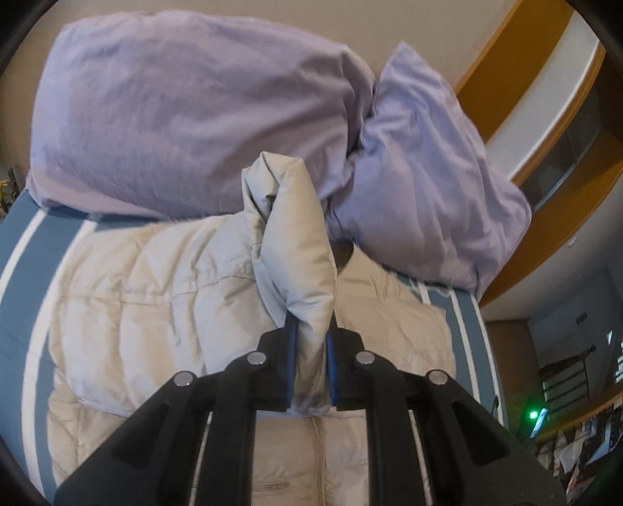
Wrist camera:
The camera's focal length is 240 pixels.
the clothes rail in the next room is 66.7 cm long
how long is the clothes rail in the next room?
The clothes rail is 66.7 cm long.
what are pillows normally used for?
They support your head while you sleep or rest.
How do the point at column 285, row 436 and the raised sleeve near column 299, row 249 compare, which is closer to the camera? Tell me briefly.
The raised sleeve near column 299, row 249, it seems.
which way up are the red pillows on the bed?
they're light purple, not red
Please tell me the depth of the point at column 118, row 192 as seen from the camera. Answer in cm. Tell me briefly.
27.2 cm or so.
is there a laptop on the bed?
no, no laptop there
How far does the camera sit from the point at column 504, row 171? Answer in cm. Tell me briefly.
Close to 48.8 cm.
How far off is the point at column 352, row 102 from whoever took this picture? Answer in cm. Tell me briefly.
Maybe 32.5 cm.
